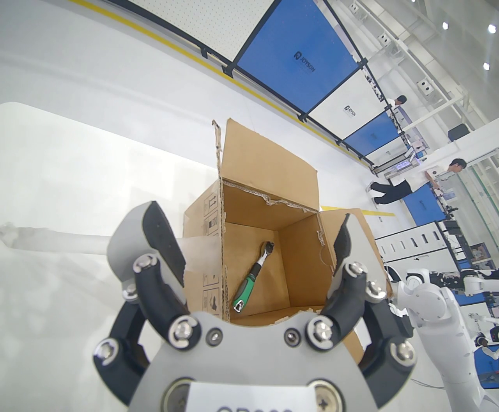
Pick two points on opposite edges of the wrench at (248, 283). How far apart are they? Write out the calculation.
Actual size ≈ 19.8 cm
Endpoints: (235, 311), (269, 241)
Size in the image = sqrt((269 - 235)^2 + (311 - 241)^2) = 78 px
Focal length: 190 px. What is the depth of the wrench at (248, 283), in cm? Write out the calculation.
Distance from the camera = focal length * actual size / size in the image = 190 * 19.8 / 78 = 48.2 cm
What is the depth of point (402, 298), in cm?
48.3
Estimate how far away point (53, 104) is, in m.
0.869
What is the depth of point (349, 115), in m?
3.233
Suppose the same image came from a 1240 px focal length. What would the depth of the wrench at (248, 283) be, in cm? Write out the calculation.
Distance from the camera = focal length * actual size / size in the image = 1240 * 19.8 / 78 = 314.8 cm
